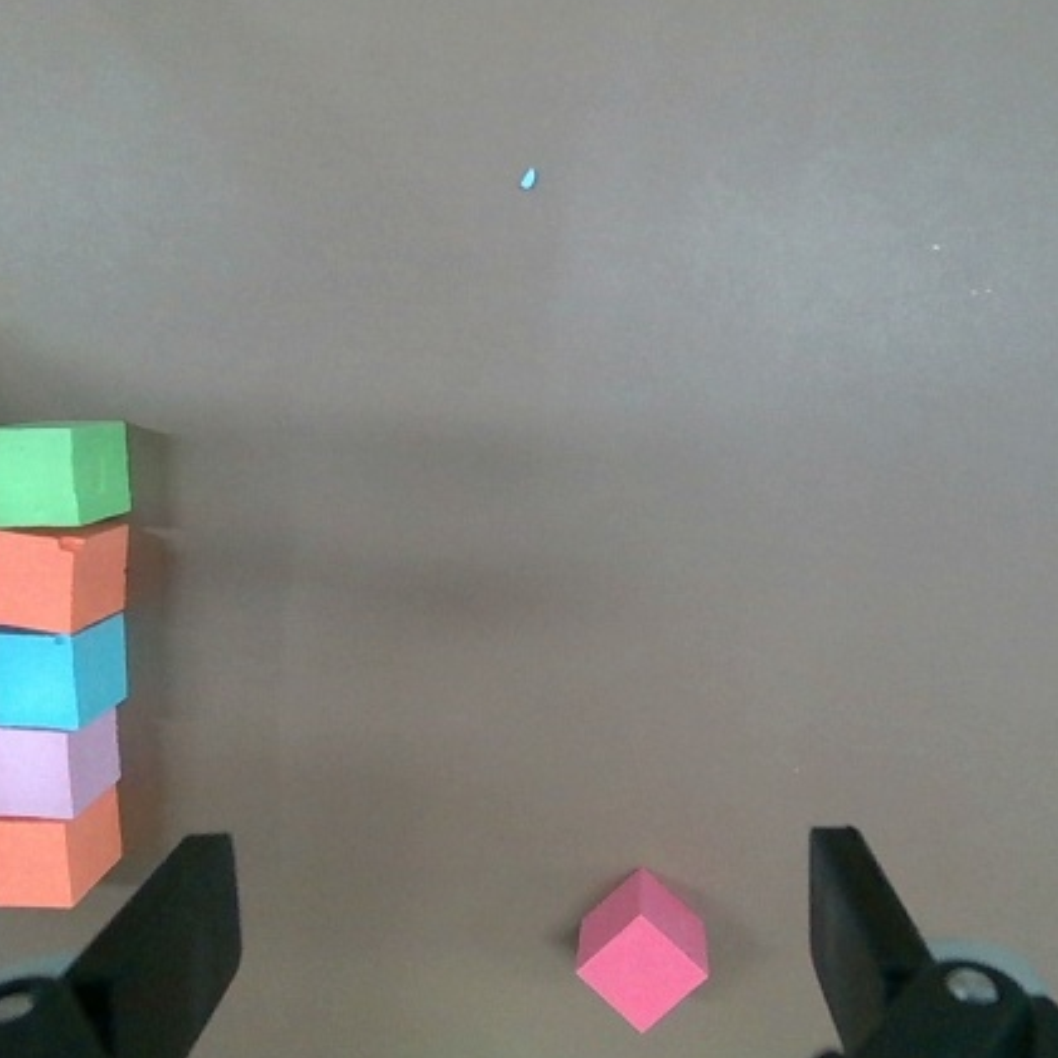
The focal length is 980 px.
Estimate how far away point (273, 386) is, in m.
0.624
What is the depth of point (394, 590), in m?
0.640
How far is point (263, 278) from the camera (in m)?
0.613
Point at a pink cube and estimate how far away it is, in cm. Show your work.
Position in the image: (643, 943)
Endpoints: (598, 905), (687, 994)
Apparent size = √((687 - 598)² + (994 - 905)²) = 126 px
True size ≈ 7.8 cm
Distance from the camera = focal length · true size / apparent size = 980 · 7.8 / 126 = 60.7 cm
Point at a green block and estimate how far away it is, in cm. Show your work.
Position in the image: (61, 472)
Endpoints: (51, 425), (56, 526)
Apparent size = √((56 - 51)² + (526 - 425)²) = 101 px
True size ≈ 6.0 cm
Distance from the camera = focal length · true size / apparent size = 980 · 6.0 / 101 = 58.2 cm
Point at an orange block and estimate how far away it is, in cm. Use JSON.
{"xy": [39, 862], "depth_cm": 61.7}
